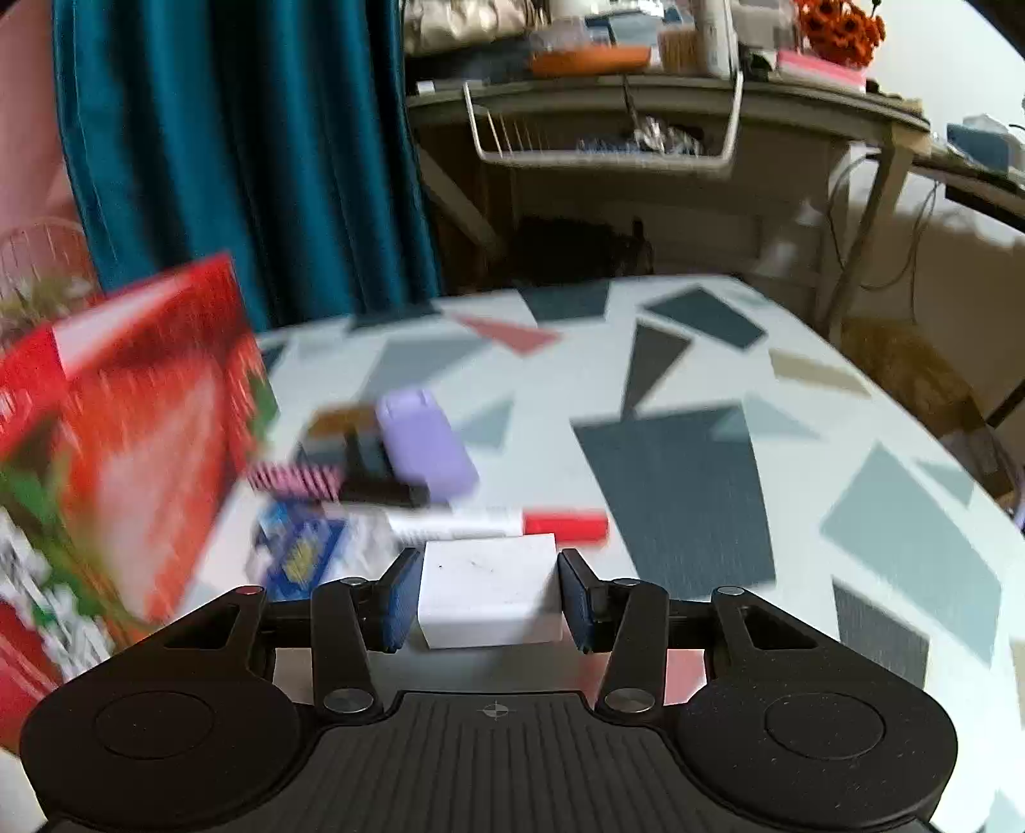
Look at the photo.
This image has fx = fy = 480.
Q1. Which is closer to the camera if you compare the box seen at <136, 406> and the lilac case?
A1. The box

Q2. How about the lilac case, does it exceed 70 mm across?
A2. No

